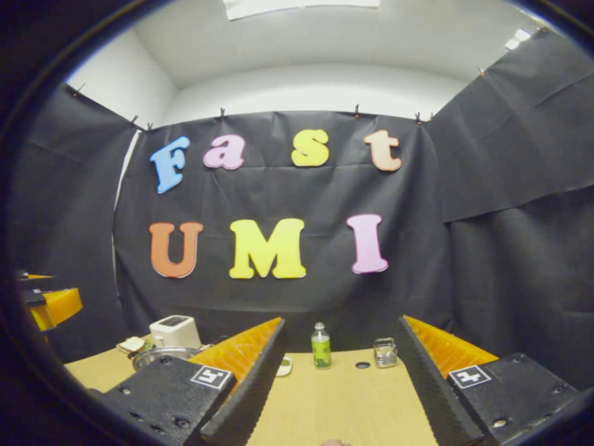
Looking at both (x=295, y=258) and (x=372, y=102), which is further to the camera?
(x=372, y=102)

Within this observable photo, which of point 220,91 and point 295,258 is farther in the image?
point 220,91

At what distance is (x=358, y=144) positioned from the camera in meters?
1.167

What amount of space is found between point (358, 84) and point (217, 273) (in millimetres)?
1828

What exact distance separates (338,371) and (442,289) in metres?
0.671

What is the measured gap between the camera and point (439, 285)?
88.4cm

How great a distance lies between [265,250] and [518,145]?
1212 millimetres

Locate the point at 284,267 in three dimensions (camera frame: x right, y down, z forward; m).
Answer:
(-0.062, 0.233, 1.029)

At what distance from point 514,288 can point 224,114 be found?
5.963ft

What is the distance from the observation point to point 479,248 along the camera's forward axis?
0.697 m

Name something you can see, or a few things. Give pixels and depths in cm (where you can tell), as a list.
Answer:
- green bottle [321, 346]: 64.0 cm
- pot [155, 353]
- wooden table [337, 403]: 41.0 cm
- glass [385, 352]

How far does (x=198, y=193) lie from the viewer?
3.624ft

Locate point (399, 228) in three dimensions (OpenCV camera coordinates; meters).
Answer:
(0.495, 0.028, 1.012)

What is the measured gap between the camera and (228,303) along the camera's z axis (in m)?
0.984

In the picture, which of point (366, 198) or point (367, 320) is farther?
point (366, 198)

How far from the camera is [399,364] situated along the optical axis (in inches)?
22.55

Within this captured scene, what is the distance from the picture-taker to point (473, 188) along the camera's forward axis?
2.448 feet

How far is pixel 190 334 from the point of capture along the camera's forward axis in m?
0.762
